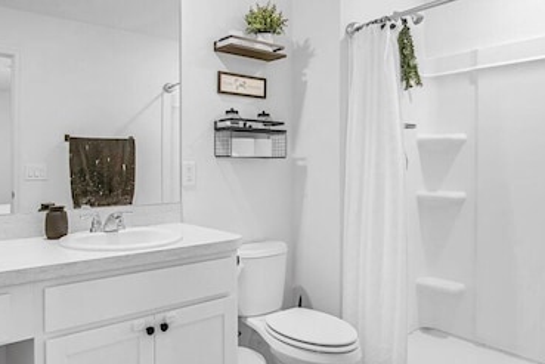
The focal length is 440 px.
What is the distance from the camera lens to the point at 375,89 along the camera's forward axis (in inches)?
93.8

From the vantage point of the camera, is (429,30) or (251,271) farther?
(429,30)

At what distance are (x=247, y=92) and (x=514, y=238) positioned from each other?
5.97 feet

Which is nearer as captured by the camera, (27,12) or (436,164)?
(27,12)

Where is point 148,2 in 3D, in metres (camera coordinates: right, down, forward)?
(-0.62, -0.89, 2.05)

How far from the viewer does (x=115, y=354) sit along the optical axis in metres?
1.46

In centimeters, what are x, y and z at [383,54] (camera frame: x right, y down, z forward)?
(57, -68, 237)

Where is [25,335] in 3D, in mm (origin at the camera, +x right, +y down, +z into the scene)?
(-754, 466, 1266)

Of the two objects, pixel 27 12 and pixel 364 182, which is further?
pixel 364 182

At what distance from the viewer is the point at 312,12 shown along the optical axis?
2619 millimetres

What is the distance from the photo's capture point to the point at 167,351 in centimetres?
160

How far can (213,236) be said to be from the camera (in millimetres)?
1864

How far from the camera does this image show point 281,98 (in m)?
2.69

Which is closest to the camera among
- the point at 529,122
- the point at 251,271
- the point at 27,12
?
the point at 27,12

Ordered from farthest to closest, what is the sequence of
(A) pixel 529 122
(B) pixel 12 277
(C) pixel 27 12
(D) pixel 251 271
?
(A) pixel 529 122, (D) pixel 251 271, (C) pixel 27 12, (B) pixel 12 277

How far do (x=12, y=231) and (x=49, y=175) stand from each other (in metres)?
0.27

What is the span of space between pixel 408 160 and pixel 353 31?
960mm

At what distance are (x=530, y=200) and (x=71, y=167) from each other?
100 inches

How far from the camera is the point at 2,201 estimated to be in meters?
1.64

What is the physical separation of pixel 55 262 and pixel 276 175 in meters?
1.57

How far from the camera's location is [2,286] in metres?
1.21

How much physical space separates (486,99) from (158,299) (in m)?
2.39

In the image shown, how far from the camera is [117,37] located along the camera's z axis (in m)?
1.95
